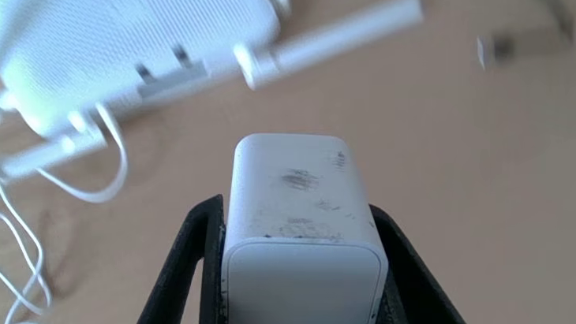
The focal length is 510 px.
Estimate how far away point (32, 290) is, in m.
0.358
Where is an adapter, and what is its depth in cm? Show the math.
Position in the image: (301, 293)
Edges: (223, 288), (383, 288)
Apparent span = 383 - 223 = 160 px
Real span ~ 3.0 cm
Depth = focal length * real span / apparent span = 510 * 3.0 / 160 = 9.6 cm
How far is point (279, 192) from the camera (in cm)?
10.5
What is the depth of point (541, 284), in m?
0.400
